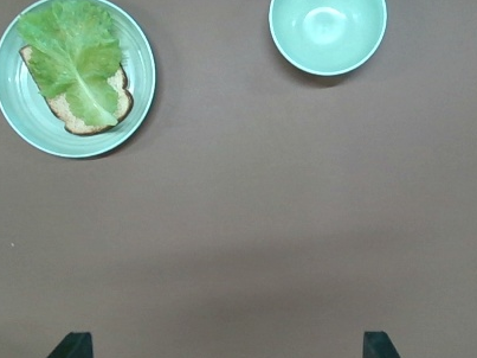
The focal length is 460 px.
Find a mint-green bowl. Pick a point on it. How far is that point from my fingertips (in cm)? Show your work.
Where the fingertips would meet: pixel (229, 342), depth ~ 16.4 cm
Mint-green bowl: pixel (327, 18), depth ~ 56.7 cm
Ahead = object depth - fingertip depth = 56.7 - 16.4 = 40.3 cm
Right of the fingertips ~ 9.6 cm
Down from the fingertips ~ -24.8 cm
Distance = sqrt(ahead**2 + right**2 + down**2) = sqrt(40.3**2 + 9.6**2 + (-24.8)**2) = 48.3 cm
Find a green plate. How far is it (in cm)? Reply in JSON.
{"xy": [24, 107], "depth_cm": 57.2}
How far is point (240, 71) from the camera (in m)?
0.58
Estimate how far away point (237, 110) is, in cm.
58.4
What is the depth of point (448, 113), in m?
0.58
